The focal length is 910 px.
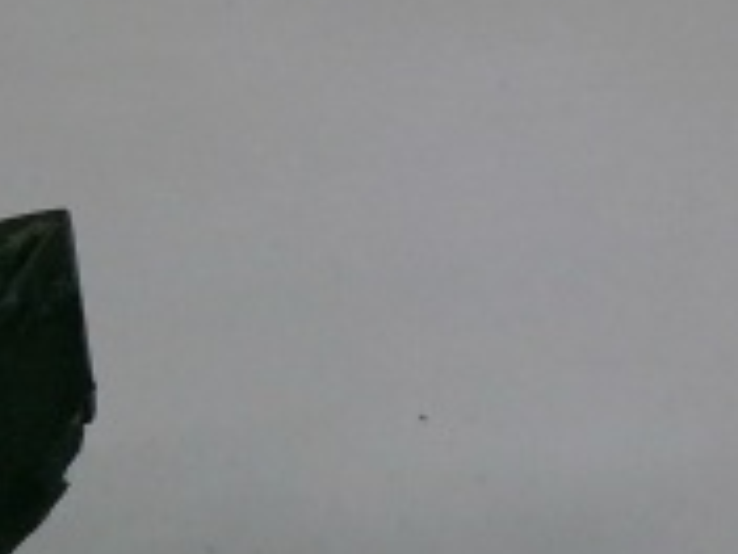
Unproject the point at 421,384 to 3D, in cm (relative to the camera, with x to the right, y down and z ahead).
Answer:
(1.1, 2.2, 19.2)

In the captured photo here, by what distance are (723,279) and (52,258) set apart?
189mm

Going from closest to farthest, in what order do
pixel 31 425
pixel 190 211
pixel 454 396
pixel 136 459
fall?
pixel 31 425
pixel 136 459
pixel 454 396
pixel 190 211

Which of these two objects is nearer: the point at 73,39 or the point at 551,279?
the point at 551,279

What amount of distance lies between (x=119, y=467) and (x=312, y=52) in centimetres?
14.8

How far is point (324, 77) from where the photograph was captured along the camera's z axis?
265 millimetres

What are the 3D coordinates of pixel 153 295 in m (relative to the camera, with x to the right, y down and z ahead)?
(-0.045, 0.004, 0.198)

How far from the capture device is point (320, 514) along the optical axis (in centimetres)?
16.8

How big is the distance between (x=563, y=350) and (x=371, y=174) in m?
0.07

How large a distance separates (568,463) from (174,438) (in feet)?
0.25

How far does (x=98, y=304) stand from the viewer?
194 mm

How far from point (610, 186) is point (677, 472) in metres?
0.09

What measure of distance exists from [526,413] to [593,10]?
191mm

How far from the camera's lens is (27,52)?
0.25 meters

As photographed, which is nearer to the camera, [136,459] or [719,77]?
[136,459]

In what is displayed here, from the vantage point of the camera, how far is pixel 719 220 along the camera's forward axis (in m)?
0.25

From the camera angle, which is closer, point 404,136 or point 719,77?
point 404,136

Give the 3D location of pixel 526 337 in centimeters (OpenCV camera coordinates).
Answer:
(3.6, 1.4, 20.6)

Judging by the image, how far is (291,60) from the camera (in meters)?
0.27

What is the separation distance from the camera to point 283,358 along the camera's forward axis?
0.628 feet

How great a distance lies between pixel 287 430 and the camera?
0.18 meters

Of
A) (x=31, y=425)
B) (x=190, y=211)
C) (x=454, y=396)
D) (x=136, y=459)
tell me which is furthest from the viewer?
(x=190, y=211)

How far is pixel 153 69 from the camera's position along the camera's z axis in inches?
10.01
